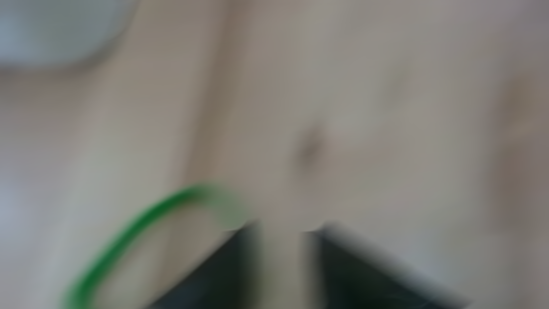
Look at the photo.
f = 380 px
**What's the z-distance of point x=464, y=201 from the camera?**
Around 12.9 centimetres

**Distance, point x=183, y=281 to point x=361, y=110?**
Around 9.9 centimetres

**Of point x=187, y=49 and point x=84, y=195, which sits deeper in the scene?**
Point x=187, y=49

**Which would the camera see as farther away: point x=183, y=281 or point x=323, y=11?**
Point x=323, y=11

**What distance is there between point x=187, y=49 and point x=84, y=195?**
Around 7.4 centimetres

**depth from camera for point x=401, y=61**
Around 15.2 centimetres

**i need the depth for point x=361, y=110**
Around 14.5 centimetres

